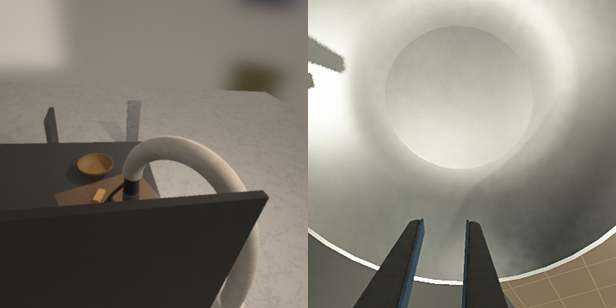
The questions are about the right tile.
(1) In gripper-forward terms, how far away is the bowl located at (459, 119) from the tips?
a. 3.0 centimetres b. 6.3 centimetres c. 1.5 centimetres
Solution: b
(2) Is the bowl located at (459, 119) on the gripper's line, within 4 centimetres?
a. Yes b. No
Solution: a
